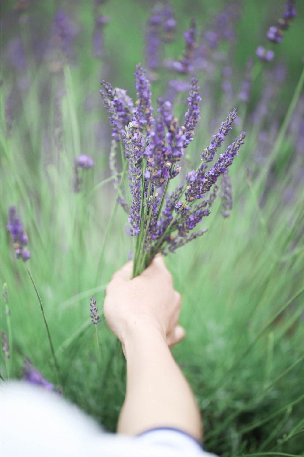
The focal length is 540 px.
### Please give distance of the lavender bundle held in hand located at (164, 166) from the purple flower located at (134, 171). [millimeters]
Just about 35 millimeters.

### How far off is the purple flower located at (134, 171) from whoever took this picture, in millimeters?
The depth is 601 millimeters.

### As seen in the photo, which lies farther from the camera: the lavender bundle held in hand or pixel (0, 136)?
I think pixel (0, 136).

